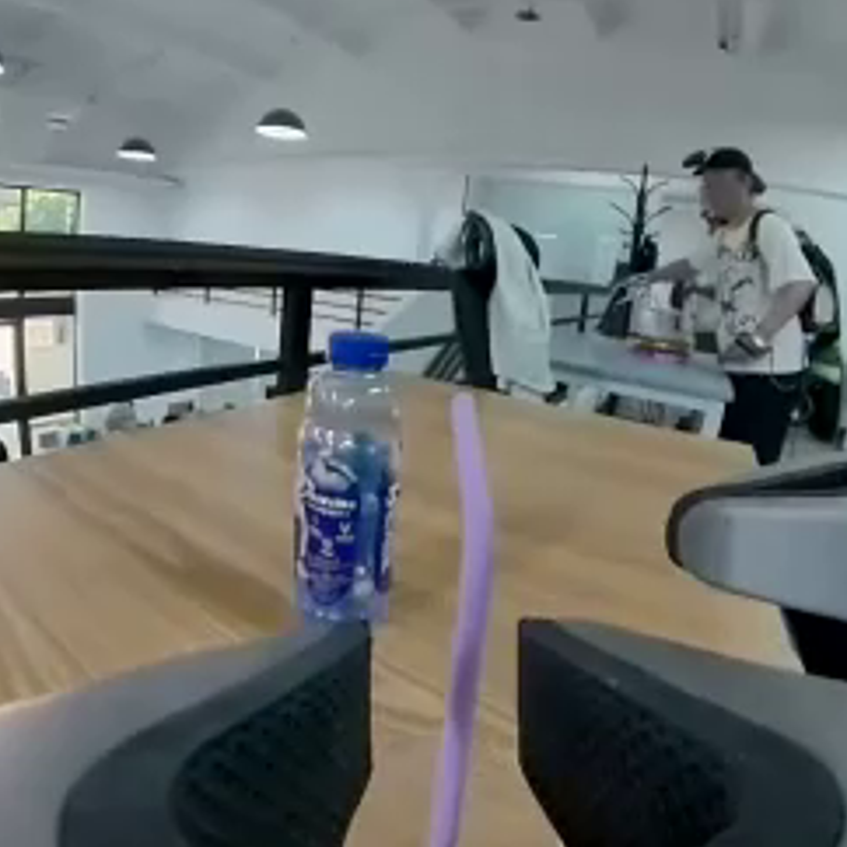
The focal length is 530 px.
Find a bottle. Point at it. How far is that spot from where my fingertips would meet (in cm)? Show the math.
Where the fingertips would meet: at (483, 619), depth ≈ 11.0 cm
Bottle: at (355, 442), depth ≈ 33.3 cm
Forward = object depth − fingertip depth = 33.3 − 11.0 = 22.3 cm
Right of the fingertips ≈ -6.6 cm
Down from the fingertips ≈ -1.1 cm
Straight-line distance = √(forward² + right² + down²) = √(22.3² + (-6.6)² + (-1.1)²) = 23.3 cm
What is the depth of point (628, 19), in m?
4.395
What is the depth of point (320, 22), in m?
4.999
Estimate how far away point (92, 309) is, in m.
7.554
